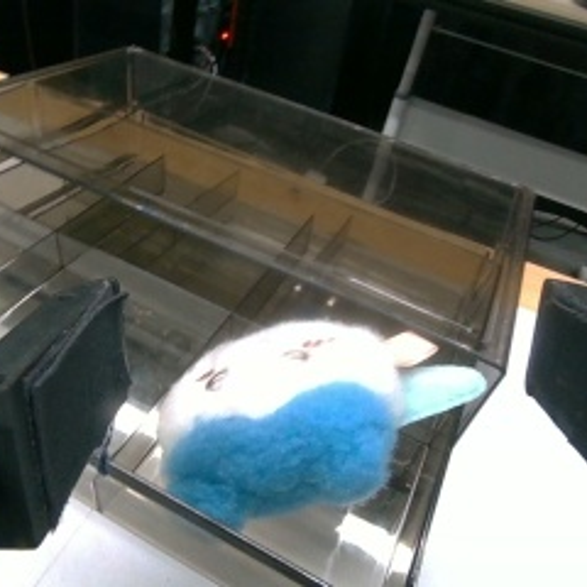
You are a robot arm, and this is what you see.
The toy @ column 294, row 424 length in centimeters? Number only.
8.6
distance from camera to the box @ column 196, row 221 in centimeters? Number only.
17.6
What's the camera's distance to the toy @ column 294, row 424 in centimeters? Number only.
11.6
